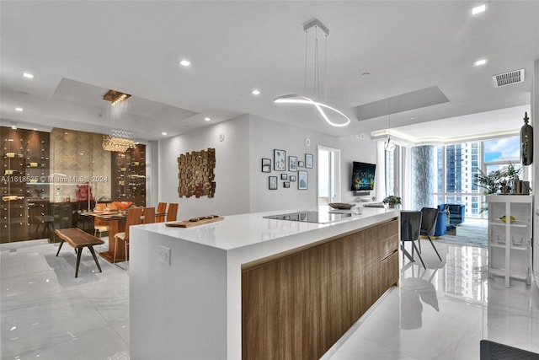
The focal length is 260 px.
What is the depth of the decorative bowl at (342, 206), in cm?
321.1
